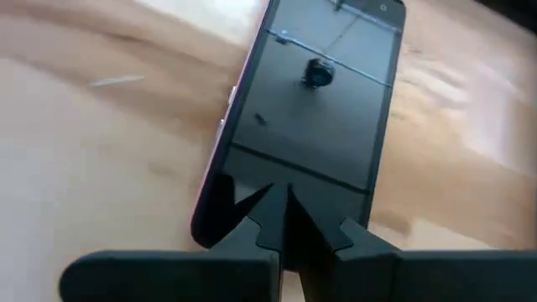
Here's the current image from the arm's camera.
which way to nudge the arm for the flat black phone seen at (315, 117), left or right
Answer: It's right for the flat black phone seen at (315, 117).
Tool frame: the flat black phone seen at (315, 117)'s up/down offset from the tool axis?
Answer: Approximately 25 mm up.
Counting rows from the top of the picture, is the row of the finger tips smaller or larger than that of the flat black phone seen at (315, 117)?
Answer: The row number is larger for the finger tips.
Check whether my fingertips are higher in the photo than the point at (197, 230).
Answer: Yes.
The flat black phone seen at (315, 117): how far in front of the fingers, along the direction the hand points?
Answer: The flat black phone seen at (315, 117) is 32 mm ahead.
